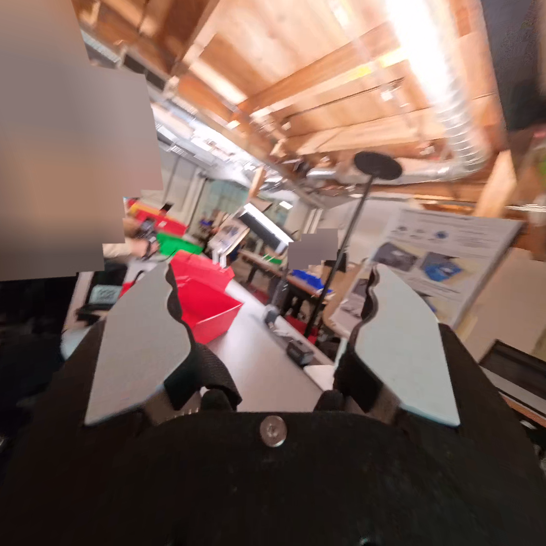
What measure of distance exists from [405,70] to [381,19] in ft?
2.086

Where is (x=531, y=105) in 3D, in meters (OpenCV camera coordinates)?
(1.986, -1.287, 1.759)

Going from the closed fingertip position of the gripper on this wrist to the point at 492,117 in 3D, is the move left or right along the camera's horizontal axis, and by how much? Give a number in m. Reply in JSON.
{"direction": "right", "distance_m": 2.372}

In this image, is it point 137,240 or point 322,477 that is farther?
point 137,240

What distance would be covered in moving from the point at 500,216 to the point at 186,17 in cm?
460.0

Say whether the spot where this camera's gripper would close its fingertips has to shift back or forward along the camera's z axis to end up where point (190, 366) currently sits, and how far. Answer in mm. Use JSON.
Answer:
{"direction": "back", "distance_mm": 75}

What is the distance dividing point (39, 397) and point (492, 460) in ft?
1.584

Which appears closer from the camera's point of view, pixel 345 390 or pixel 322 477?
pixel 322 477

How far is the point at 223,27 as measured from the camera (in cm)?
305.1

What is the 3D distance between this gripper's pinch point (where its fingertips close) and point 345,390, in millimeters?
517

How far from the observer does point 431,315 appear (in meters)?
0.087

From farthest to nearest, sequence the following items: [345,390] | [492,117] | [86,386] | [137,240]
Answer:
[492,117]
[137,240]
[345,390]
[86,386]

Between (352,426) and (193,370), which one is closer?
(352,426)

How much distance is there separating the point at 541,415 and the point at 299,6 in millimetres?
3895

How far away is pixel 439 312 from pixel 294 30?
143.86 inches

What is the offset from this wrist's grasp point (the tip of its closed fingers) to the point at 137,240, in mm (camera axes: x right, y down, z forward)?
(-445, -99, 607)

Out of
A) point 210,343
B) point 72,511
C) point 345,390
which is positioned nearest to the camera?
point 72,511

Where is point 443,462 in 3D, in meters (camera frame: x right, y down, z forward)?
(0.036, 0.040, 0.049)

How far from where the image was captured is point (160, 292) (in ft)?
0.315

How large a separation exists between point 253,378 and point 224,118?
554.6cm

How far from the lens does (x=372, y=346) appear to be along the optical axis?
7.4cm

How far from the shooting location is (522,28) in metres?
1.323

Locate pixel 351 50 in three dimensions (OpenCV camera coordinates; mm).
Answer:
(870, -2449, 2524)

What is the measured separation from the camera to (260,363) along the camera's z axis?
2.061 ft

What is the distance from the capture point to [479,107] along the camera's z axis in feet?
8.242

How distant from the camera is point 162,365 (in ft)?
0.221

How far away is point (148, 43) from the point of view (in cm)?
377.6
